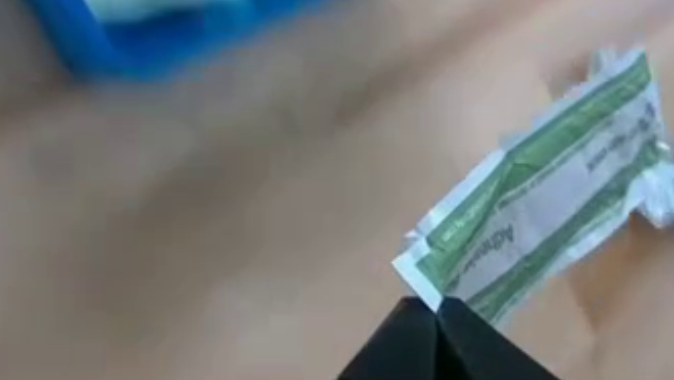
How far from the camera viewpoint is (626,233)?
12.29 inches

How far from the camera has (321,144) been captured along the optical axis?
0.753 ft

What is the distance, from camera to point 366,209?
0.770 ft

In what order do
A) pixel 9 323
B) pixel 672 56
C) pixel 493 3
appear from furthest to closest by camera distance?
pixel 672 56
pixel 493 3
pixel 9 323

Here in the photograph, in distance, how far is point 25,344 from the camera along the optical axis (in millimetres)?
171

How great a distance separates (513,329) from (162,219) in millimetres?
147

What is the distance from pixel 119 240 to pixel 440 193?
121 mm

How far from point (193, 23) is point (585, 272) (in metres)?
0.20

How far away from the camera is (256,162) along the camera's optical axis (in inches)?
8.47

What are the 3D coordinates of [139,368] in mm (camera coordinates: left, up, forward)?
(55, -50, 184)

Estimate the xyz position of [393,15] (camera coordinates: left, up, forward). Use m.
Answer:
(-0.022, 0.067, 0.257)

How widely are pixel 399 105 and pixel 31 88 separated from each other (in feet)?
0.41

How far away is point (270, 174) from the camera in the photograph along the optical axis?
0.713 ft

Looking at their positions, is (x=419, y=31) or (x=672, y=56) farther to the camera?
(x=672, y=56)

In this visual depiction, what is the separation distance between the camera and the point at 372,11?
25.3cm

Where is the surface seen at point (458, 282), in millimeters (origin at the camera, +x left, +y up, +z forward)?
(-21, -16, 115)

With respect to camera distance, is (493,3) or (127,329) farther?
(493,3)

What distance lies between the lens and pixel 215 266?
0.660 feet

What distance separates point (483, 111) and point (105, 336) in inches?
6.74

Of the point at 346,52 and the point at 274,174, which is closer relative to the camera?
the point at 274,174

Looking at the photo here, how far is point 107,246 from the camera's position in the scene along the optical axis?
7.31 inches

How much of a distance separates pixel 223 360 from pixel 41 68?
0.10 m

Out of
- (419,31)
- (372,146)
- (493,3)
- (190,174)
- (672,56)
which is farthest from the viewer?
(672,56)
